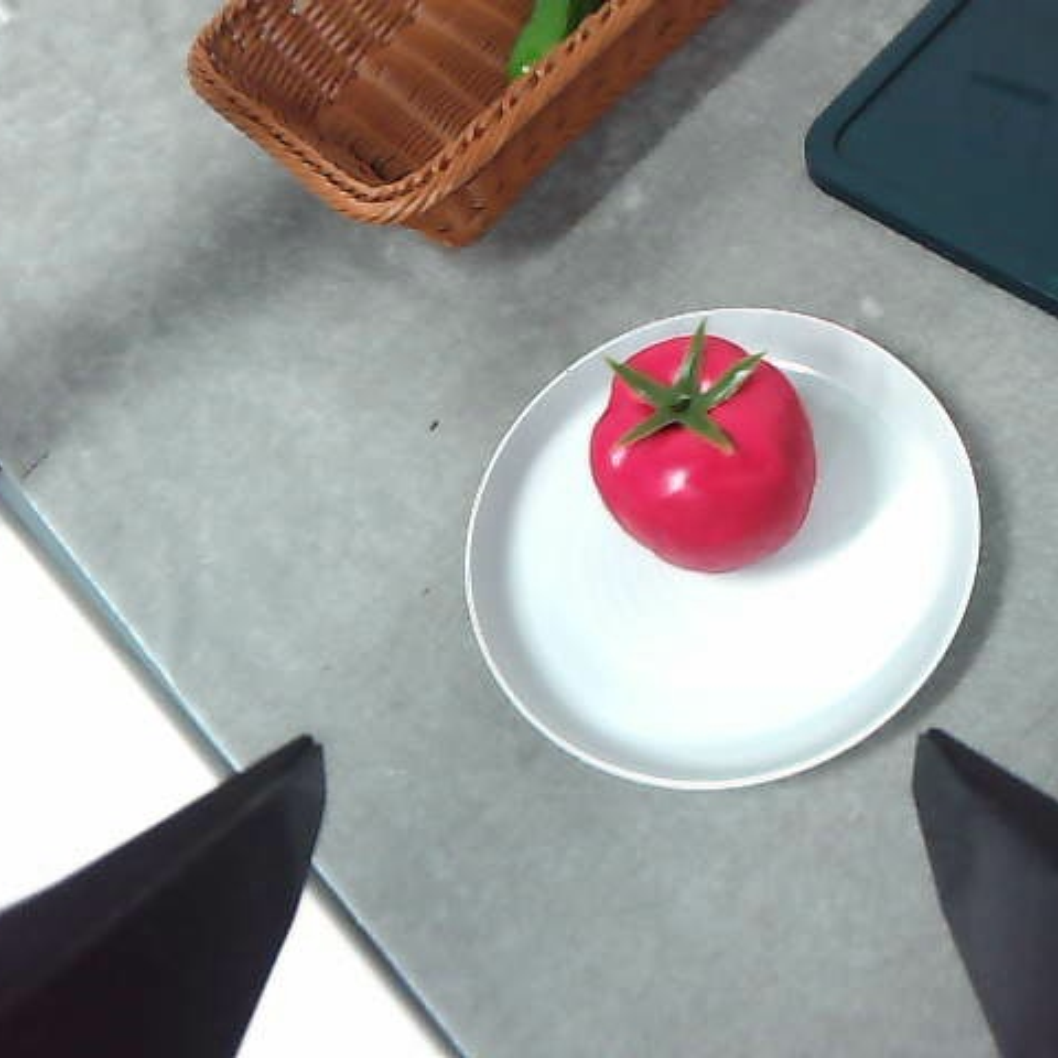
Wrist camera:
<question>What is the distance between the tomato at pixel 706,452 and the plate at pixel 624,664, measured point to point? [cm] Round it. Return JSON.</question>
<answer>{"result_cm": 9}</answer>
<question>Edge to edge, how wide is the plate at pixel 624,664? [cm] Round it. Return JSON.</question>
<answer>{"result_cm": 18}</answer>
